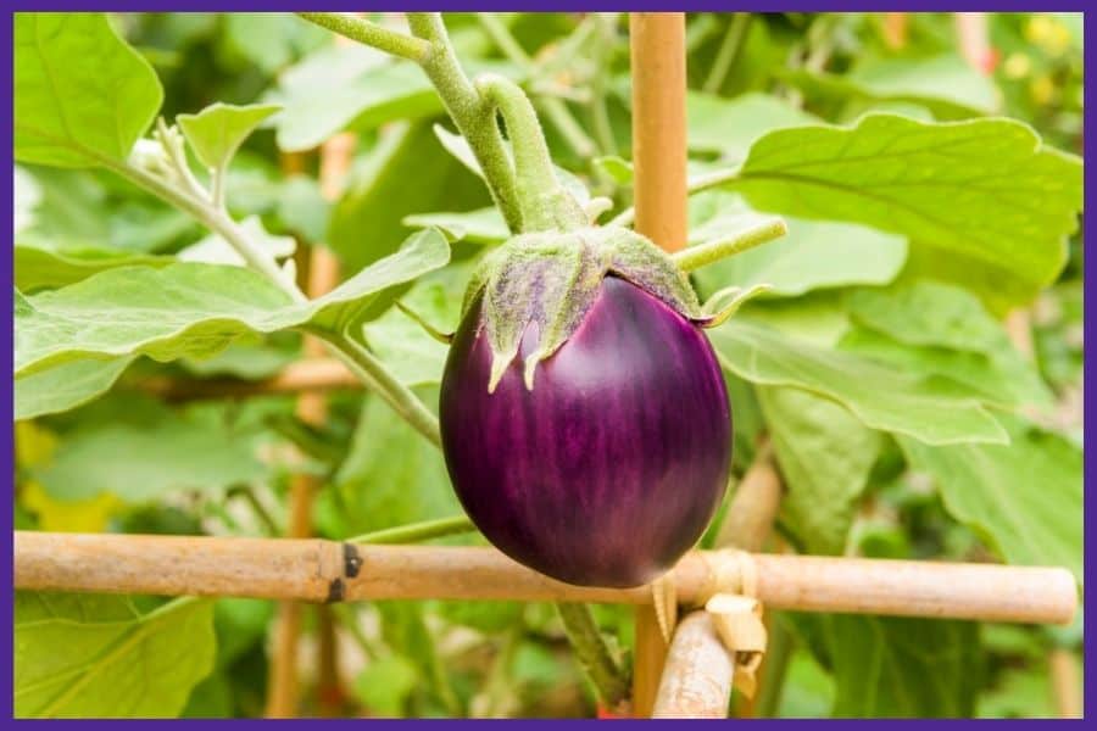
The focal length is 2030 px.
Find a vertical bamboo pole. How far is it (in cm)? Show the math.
Position in the image: (658, 222)
Edges: (649, 714), (663, 12)
Size in the image = sqrt((663 - 649)**2 + (714 - 12)**2) = 702 px
Actual size ~ 26.2 cm
Depth = focal length * actual size / size in the image = 2030 * 26.2 / 702 = 75.8 cm
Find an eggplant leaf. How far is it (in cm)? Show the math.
Position in the image: (855, 386)
Edges: (708, 335), (1006, 437)
Size in the image = sqrt((1006 - 708)**2 + (437 - 335)**2) = 315 px
Actual size ~ 12.9 cm
Depth = focal length * actual size / size in the image = 2030 * 12.9 / 315 = 83.1 cm
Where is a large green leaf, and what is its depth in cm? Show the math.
Position in the image: (194, 306)
Edges: (18, 335), (446, 258)
Size in the image = sqrt((446 - 18)**2 + (335 - 258)**2) = 435 px
Actual size ~ 13.9 cm
Depth = focal length * actual size / size in the image = 2030 * 13.9 / 435 = 64.9 cm
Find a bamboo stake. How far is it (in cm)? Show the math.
Position in the image: (518, 581)
Edges: (21, 559), (1074, 596)
Size in the image = sqrt((1074 - 21)**2 + (596 - 559)**2) = 1054 px
Actual size ~ 38.2 cm
Depth = focal length * actual size / size in the image = 2030 * 38.2 / 1054 = 73.6 cm
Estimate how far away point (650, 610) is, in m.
0.759
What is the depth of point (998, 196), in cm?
84.0
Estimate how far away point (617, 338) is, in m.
0.599
